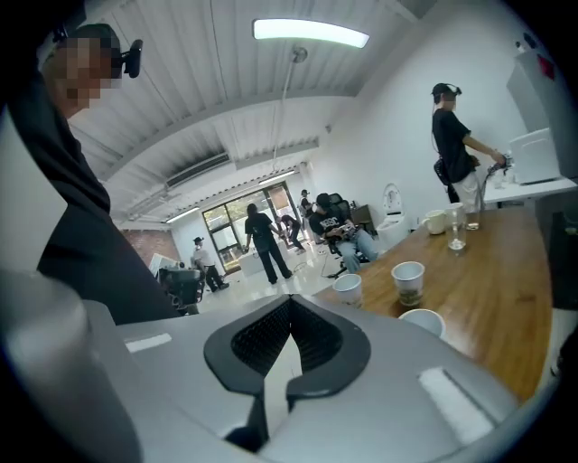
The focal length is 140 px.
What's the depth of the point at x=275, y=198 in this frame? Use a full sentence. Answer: The range from the camera to the point at x=275, y=198 is 4.68 meters.
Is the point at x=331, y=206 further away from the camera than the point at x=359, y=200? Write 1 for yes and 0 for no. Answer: 0
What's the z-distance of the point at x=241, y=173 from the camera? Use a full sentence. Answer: The scene depth at the point at x=241, y=173 is 3.86 meters.
